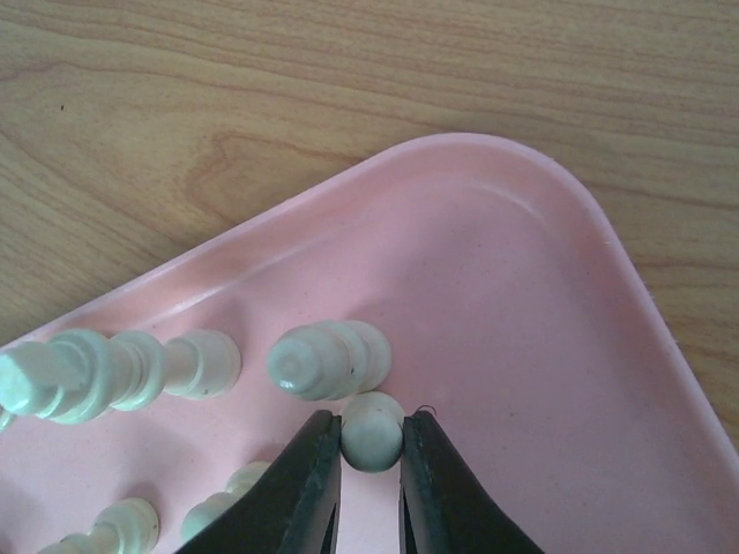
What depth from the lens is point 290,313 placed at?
116mm

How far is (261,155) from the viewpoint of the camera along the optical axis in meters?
0.127

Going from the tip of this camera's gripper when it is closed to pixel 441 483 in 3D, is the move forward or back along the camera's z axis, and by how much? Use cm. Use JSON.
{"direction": "back", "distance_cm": 3.3}

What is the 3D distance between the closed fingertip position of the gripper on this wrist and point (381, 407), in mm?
8

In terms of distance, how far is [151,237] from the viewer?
0.437 ft

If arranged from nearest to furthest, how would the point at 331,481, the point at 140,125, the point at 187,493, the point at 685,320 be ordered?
the point at 331,481
the point at 685,320
the point at 187,493
the point at 140,125

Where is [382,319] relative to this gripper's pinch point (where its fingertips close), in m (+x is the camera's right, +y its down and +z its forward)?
(0.002, -0.023, 0.014)

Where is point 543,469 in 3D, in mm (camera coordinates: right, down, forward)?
(37, 41, 96)

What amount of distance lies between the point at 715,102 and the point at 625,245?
3.8 centimetres

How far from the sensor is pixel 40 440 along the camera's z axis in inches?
5.12

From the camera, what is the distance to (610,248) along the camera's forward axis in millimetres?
89

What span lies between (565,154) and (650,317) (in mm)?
43

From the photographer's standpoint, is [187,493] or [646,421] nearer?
[646,421]

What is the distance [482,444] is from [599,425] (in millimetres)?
25

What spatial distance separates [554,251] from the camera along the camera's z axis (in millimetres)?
100

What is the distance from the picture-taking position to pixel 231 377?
4.49 inches

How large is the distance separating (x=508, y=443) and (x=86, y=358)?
85 millimetres

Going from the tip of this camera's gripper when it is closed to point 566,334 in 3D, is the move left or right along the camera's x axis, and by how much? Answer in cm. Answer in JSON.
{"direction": "right", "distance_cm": 4.2}

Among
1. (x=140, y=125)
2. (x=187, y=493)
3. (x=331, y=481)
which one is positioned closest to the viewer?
(x=331, y=481)

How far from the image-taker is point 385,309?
110 millimetres

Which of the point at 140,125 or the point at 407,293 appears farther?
the point at 140,125

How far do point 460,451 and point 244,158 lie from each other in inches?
3.78

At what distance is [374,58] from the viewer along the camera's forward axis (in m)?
0.122

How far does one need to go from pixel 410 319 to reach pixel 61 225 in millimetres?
116

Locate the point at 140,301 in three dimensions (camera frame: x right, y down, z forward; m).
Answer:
(-0.061, 0.007, 0.119)

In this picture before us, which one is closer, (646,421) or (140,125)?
(646,421)

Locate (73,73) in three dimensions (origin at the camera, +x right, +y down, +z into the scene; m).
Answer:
(-0.099, -0.068, 0.150)
